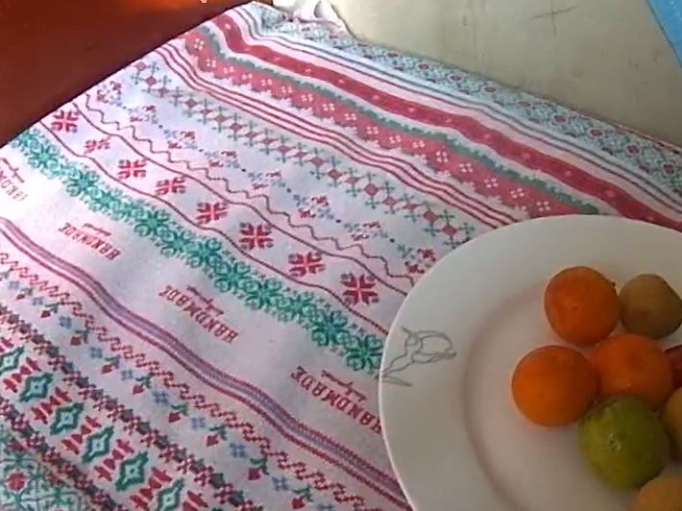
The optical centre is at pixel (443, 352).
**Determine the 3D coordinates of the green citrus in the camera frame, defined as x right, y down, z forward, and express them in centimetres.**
[5.9, 2.6, 22.6]

